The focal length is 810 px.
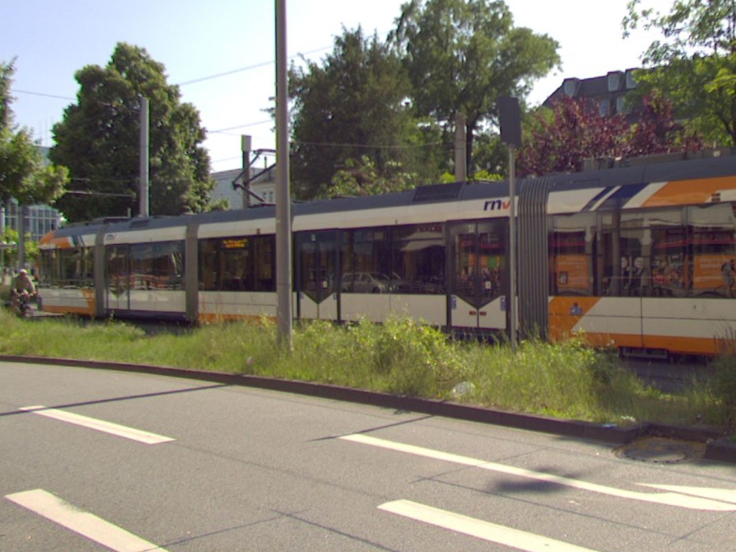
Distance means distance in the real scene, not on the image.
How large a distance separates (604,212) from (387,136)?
2099 cm

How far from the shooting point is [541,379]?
8.75 meters

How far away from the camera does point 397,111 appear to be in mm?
33611

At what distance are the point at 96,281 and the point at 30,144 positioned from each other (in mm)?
9782

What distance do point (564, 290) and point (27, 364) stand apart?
32.0ft

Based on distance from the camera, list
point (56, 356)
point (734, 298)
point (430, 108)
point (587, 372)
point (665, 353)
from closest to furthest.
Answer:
1. point (587, 372)
2. point (734, 298)
3. point (665, 353)
4. point (56, 356)
5. point (430, 108)

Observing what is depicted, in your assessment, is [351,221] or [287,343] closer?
[287,343]

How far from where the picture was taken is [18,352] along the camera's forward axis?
16.1 metres

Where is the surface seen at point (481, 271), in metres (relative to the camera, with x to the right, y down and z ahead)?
(2.20, -0.08, 15.43)

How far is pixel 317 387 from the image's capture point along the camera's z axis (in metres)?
10.3

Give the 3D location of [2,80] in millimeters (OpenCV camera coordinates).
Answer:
(-8574, -4512, 20062)

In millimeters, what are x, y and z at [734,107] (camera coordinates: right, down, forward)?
(16999, -7611, 35610)

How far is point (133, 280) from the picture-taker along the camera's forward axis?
2678 centimetres

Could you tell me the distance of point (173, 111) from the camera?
51.5 meters

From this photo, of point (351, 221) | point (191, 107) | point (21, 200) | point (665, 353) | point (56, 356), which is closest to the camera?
point (665, 353)

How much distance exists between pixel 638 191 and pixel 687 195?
88cm

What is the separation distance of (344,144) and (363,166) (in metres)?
1.25

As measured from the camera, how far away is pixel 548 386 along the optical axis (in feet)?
27.9

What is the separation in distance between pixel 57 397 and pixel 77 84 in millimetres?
44906

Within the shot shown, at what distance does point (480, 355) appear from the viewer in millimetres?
9767

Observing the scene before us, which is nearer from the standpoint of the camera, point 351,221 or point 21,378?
point 21,378

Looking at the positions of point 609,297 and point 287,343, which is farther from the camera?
point 609,297

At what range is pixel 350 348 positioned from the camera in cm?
1161
